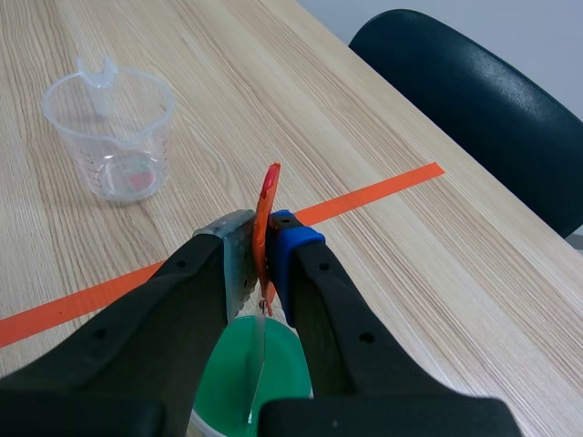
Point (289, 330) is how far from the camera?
Looks like 0.251 m.

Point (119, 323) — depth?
The depth is 0.065 m.

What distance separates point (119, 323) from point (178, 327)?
Approximately 0.015 m.

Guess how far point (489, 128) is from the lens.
0.481 m or so.

